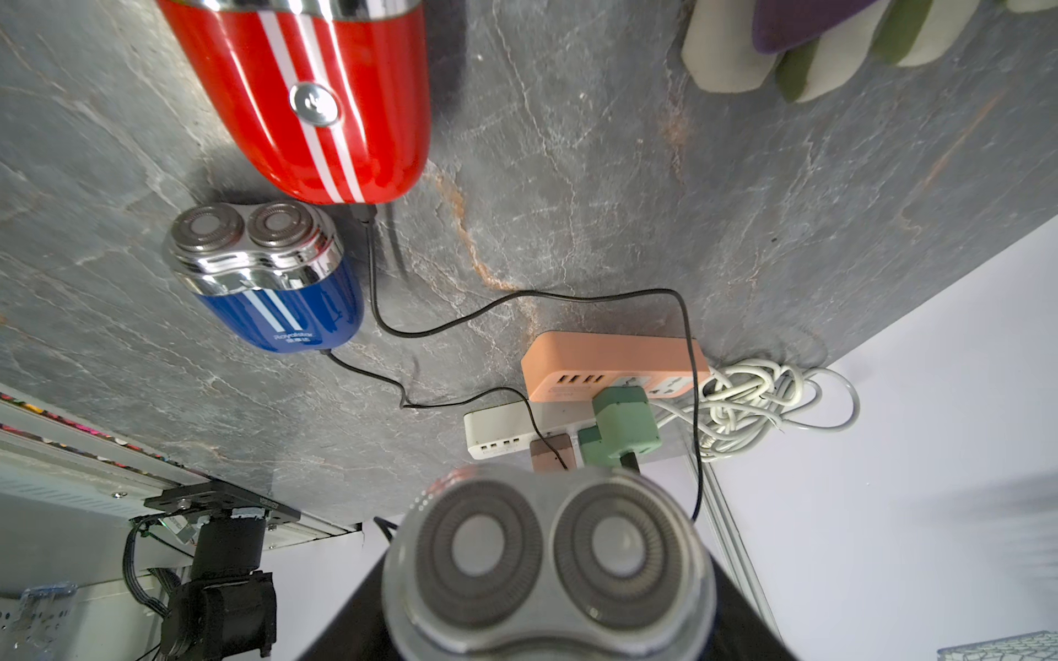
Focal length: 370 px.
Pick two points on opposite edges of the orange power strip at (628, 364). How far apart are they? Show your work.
Real size ≈ 14.0 cm
Opposite edges: (522, 367), (689, 363)
Size in the image = sqrt((689 - 522)^2 + (367 - 363)^2) = 167 px
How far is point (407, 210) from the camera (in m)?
0.164
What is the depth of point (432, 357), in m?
0.267
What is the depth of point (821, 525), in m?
0.581
